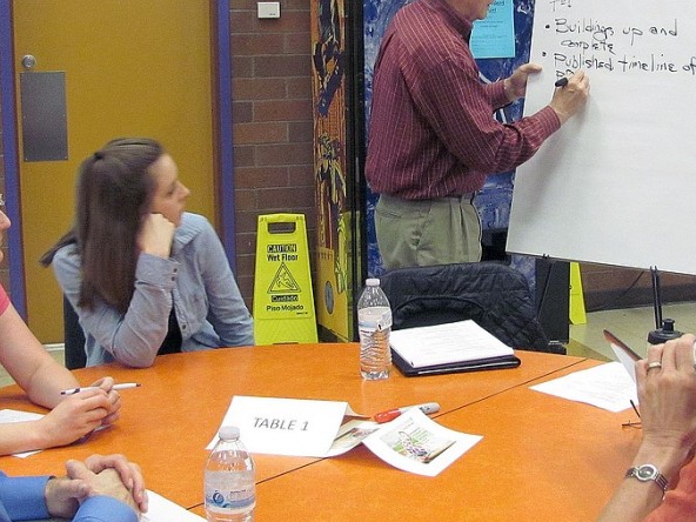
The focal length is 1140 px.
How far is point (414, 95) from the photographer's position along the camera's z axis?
11.6 ft

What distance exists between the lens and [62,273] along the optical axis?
2784mm

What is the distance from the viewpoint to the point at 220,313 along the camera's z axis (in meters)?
2.96

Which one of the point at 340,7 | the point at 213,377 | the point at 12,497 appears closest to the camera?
the point at 12,497

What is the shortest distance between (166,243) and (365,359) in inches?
22.1

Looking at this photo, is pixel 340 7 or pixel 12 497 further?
pixel 340 7

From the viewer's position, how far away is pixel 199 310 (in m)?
2.89

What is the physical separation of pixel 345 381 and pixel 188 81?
3.14 m

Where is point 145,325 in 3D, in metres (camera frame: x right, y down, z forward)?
(-0.46, 0.14, 2.60)

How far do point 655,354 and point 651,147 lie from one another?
1739 millimetres

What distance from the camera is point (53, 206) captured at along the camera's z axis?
5.22 meters

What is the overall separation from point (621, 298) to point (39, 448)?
4.26 m

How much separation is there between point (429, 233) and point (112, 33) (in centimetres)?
219

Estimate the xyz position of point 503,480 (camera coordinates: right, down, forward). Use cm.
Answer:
(26, 37, 188)

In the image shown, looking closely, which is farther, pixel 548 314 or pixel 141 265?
pixel 548 314

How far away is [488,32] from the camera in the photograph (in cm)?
485

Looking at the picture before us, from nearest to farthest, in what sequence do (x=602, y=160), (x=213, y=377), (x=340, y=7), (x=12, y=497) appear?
1. (x=12, y=497)
2. (x=213, y=377)
3. (x=602, y=160)
4. (x=340, y=7)

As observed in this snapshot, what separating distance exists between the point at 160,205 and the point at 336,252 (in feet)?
7.31

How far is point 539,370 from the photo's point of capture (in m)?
2.53

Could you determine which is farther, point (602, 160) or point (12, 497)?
point (602, 160)

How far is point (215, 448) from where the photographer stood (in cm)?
163

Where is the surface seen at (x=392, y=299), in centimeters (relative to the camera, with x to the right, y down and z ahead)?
(12, 10, 296)

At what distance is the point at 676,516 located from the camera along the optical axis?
3.88 feet
